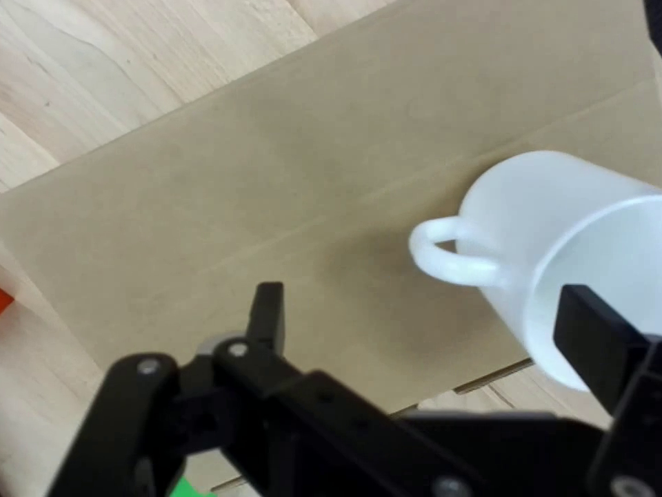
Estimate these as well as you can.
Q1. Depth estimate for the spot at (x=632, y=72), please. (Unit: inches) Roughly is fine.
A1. 9 in

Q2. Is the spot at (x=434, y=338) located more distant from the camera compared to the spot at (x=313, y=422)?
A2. yes

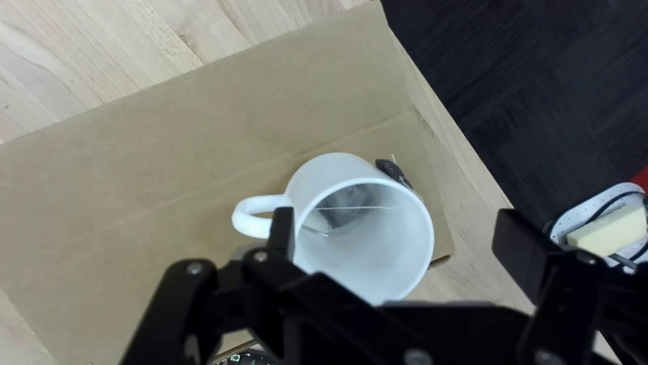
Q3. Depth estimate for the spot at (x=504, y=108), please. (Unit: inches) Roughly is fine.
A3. 52 in

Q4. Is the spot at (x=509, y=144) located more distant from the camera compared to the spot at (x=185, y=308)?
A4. yes

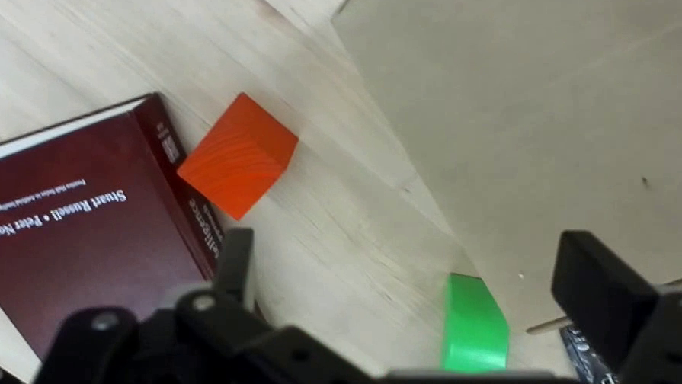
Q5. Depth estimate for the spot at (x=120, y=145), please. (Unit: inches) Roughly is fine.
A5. 14 in

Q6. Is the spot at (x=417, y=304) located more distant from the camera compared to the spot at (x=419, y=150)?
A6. yes

